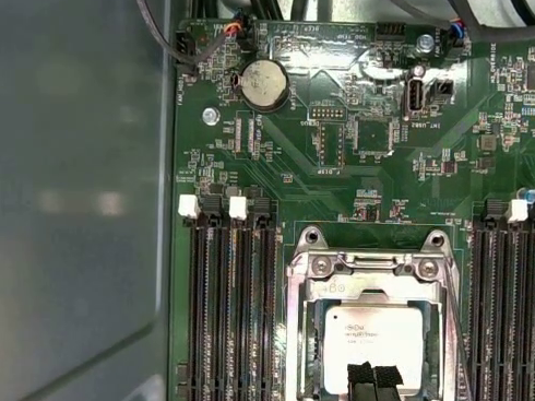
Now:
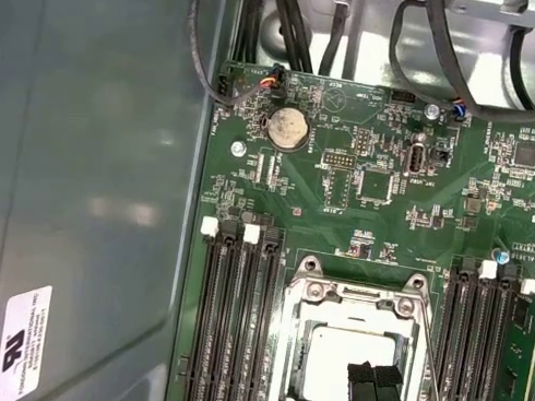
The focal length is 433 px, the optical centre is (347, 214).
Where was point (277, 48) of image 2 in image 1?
[241, 1]
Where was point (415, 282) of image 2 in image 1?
[434, 240]
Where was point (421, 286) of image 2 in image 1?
[442, 244]
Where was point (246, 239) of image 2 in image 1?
[232, 216]
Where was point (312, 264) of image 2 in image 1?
[314, 237]
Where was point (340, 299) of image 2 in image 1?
[351, 271]
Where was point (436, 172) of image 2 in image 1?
[439, 111]
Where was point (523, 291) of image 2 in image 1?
out of view
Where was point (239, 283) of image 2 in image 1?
[233, 269]
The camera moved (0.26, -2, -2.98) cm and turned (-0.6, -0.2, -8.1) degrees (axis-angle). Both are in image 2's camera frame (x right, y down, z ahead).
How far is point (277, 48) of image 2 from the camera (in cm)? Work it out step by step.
Same point in image 1: (241, 1)
Lens distortion: small
Without the rotation = (241, 1) rotated by (0.6, 0.2, 8.1) degrees = (274, -17)
Disparity in y = -17 - 48 = -65 px
Pixels from centre = -17 - 214 = -231 px
Depth = (focal length · move down - pixels from centre · move ahead) / disparity = (433 · (-2) - (-231) · (-2.98)) / (-65) = (-866 - 688.38) / (-65) = -1554.38 / (-65) = 23.9 cm
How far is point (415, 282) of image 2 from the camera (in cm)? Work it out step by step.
Same point in image 1: (434, 240)
Lens distortion: small
Without the rotation = (434, 240) rotated by (0.6, 0.2, 8.1) degrees = (431, 248)
Disparity in y = 248 - 282 = -34 px
Pixels from centre = 248 - 214 = 34 px
Depth = (focal length · move down - pixels from centre · move ahead) / disparity = (433 · (-2) - 34 · (-2.98)) / (-34) = (-866 - (-101.32)) / (-34) = -764.68 / (-34) = 22.5 cm
